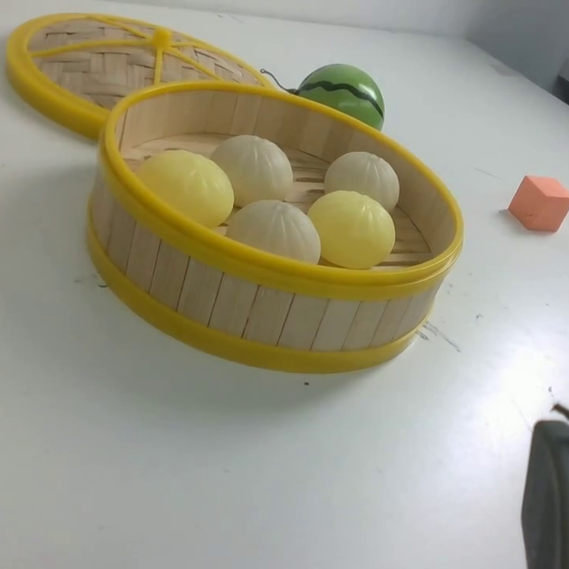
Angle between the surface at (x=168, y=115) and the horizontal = 83 degrees
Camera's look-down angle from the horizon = 34 degrees
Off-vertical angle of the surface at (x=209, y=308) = 2 degrees
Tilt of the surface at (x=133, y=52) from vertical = 73 degrees
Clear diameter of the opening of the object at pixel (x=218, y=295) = 0.213 m
